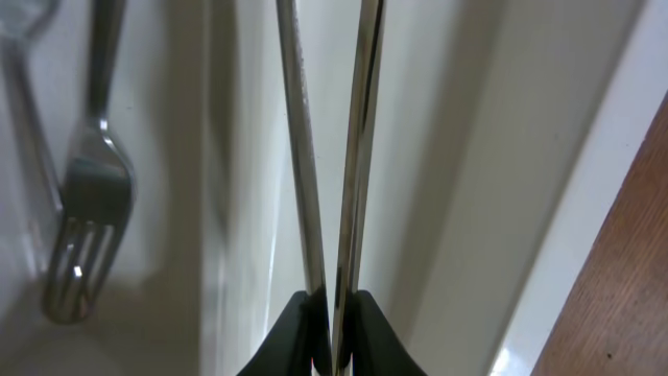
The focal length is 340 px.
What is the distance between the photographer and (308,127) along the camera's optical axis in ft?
0.429

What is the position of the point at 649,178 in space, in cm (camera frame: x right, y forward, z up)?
(14.1, 15.0, 0.5)

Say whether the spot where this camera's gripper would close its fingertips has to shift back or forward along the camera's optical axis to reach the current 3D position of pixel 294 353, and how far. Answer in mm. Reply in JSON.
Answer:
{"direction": "back", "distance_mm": 32}

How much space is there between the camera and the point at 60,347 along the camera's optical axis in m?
0.159

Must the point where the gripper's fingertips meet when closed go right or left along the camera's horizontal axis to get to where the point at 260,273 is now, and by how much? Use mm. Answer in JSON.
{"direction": "left", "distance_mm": 33}

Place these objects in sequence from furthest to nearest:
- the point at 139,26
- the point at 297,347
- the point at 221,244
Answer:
the point at 221,244
the point at 139,26
the point at 297,347

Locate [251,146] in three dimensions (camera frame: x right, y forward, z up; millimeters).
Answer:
(-33, 132, 16)

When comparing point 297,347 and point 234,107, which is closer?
point 297,347

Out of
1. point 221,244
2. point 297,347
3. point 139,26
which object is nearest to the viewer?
point 297,347

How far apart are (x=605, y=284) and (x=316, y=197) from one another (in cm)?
15.5

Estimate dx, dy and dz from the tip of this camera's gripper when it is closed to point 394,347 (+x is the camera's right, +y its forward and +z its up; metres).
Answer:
(0.012, -0.033, 0.004)

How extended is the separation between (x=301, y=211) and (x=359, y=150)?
0.035 m

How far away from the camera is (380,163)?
0.137 meters

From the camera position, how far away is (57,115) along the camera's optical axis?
0.404ft

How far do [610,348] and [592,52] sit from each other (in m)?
0.163

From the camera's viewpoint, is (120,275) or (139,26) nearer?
(139,26)

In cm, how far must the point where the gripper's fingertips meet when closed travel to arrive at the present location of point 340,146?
6.4

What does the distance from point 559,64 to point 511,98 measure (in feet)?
0.067

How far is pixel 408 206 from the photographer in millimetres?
143

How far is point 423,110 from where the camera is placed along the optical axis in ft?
0.425

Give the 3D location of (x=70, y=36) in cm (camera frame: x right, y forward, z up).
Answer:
(-9.1, 11.5, 5.2)

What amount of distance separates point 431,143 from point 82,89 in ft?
0.429

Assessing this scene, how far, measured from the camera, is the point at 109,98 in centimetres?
12.3

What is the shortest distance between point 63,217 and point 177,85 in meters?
0.074

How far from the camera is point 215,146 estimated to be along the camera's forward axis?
0.431ft

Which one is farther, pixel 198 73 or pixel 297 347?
pixel 198 73

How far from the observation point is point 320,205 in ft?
0.468
